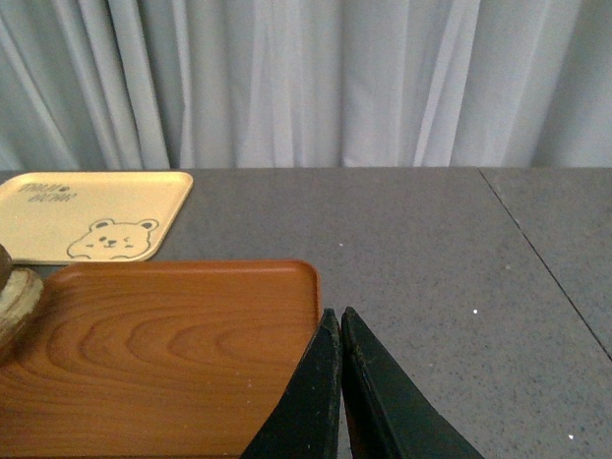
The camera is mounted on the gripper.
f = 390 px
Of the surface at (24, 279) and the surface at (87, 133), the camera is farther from the surface at (87, 133).
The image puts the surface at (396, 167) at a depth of 0.672 metres.
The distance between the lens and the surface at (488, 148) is 0.640 metres.
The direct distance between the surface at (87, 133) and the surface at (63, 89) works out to 0.074 metres.
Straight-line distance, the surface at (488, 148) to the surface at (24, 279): 0.652 metres.
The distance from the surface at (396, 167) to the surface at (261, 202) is 0.247 metres.
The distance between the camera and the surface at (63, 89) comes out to 0.623 metres.
